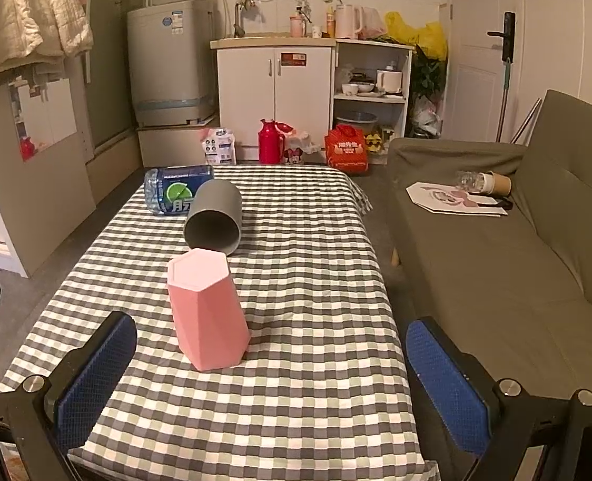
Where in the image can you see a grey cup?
[216,218]

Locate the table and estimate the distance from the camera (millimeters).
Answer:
[274,437], 218 millimeters

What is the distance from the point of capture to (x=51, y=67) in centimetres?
91.3

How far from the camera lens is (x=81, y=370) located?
6.6cm

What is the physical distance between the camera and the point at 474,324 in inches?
22.21

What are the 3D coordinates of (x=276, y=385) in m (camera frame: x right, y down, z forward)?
(-0.015, 0.125, 0.259)

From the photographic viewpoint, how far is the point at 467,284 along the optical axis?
663 mm

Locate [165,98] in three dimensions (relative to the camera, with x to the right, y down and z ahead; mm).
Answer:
(-798, -874, 1752)

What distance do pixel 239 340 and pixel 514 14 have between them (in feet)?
5.470

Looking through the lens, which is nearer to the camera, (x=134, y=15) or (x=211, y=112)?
(x=134, y=15)

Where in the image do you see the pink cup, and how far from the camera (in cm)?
(208,311), 23.4 cm

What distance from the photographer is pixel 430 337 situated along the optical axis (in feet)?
0.303

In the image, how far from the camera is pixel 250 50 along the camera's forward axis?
1684 millimetres

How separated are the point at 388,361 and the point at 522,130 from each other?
4.205ft

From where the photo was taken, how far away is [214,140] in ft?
6.089

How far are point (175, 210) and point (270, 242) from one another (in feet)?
0.560

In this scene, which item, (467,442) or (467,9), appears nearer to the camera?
(467,442)

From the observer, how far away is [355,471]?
0.193 m

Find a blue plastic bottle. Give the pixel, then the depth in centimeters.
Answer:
(174, 189), 46.1 centimeters

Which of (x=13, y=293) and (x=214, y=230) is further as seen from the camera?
(x=13, y=293)

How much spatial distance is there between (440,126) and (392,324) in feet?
7.167
